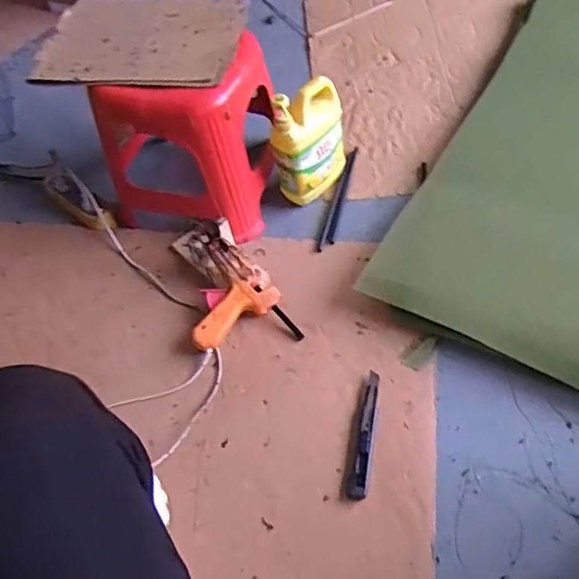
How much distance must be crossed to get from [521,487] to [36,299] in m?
0.877

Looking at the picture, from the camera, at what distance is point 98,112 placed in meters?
0.952

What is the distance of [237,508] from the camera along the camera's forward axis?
2.659ft

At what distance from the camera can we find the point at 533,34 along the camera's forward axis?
4.381ft

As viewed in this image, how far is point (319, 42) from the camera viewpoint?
1.506 metres

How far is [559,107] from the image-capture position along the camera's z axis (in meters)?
1.400

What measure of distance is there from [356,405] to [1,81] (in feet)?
3.704

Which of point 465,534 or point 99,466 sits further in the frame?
point 465,534

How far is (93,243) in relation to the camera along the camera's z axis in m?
1.133

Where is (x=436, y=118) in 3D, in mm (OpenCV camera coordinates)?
(335, -390, 1243)

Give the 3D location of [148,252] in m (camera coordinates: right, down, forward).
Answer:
(-0.265, -0.071, 1.109)

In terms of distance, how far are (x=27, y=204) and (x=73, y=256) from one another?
0.185 m

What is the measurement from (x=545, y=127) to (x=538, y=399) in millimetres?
900

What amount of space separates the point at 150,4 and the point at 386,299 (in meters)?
0.669

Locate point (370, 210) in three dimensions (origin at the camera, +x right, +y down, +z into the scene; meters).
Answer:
(0.166, -0.160, 1.126)

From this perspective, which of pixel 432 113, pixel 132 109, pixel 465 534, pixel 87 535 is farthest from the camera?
pixel 432 113

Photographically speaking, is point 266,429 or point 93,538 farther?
point 266,429

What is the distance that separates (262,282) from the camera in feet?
3.248

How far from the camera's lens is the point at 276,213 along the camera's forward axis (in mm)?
1133

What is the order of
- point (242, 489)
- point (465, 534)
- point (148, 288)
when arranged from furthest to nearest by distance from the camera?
point (148, 288) → point (242, 489) → point (465, 534)

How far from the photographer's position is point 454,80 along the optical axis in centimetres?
132.6

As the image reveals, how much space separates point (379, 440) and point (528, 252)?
41.2 cm

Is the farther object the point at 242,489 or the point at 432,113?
the point at 432,113
